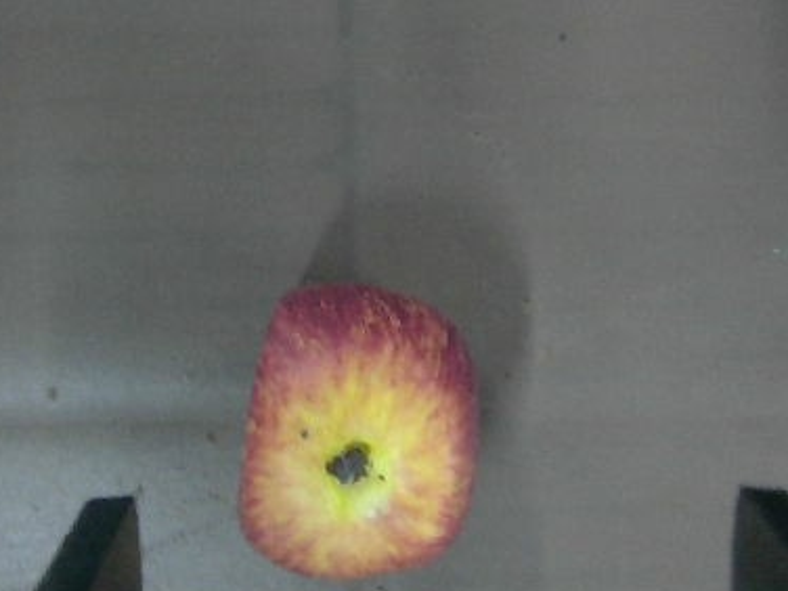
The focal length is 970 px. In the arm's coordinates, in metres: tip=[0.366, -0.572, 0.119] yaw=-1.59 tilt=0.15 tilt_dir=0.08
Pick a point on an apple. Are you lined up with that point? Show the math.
Apple: at (361, 418)
Spot straight below the gripper: (418, 444)
Gap right in the image ≈ -0.012 m
Gap up in the image ≈ 0.006 m
Image right, in the arm's axes = (cos(yaw), sin(yaw)) = (cos(-1.59), sin(-1.59)) = (-0.019, -1.000)
Image up, in the arm's axes = (-sin(yaw), cos(yaw)) = (1.000, -0.019)
Move = gap right · image right + gap up · image up = -0.012 · (-0.019, -1.000) + 0.006 · (1.000, -0.019) = (0.006, 0.012) m
New position = tip + move = (0.366, -0.572) + (0.006, 0.012) = (0.372, -0.560) m
Length of the move = √(0.006² + 0.012²) = 0.013 m
Lined up (within 0.02 m)? 0.013 < 0.02, so yes
